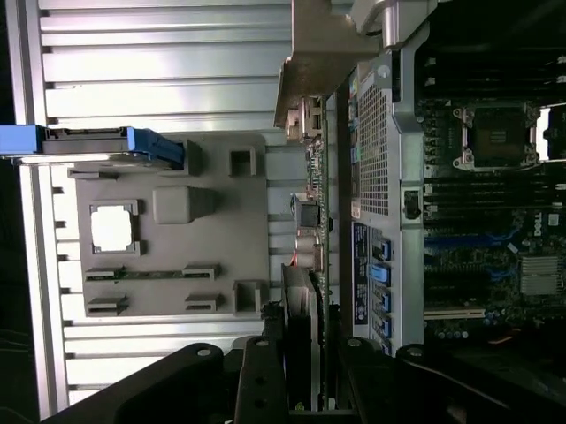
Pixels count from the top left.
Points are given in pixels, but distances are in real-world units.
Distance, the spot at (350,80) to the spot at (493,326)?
Roughly 324 mm.
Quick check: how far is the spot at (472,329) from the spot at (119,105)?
Roughly 483 mm.
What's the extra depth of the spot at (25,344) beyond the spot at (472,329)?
Roughly 917 mm.
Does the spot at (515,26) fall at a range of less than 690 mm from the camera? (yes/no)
Yes.
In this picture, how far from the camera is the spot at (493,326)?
Roughly 398 mm.
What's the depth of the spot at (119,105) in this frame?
Roughly 399 mm.
